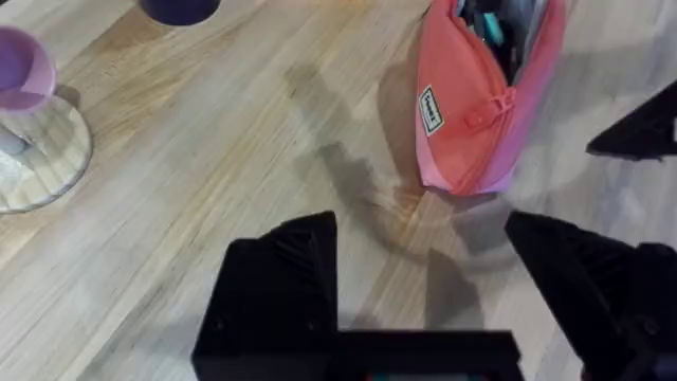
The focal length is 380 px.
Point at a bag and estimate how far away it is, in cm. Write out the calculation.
Position in the image: (476, 110)
Edges: (418, 91), (538, 99)
Apparent size = sqrt((538 - 418)**2 + (99 - 91)**2) = 120 px
True size ~ 9.1 cm
Depth = focal length * true size / apparent size = 380 * 9.1 / 120 = 28.8 cm
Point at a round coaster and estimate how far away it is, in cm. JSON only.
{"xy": [40, 173], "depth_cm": 28.7}
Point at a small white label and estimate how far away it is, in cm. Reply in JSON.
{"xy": [428, 109], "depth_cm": 31.5}
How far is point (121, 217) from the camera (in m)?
0.29
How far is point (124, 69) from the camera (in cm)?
33.6
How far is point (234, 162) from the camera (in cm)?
31.8
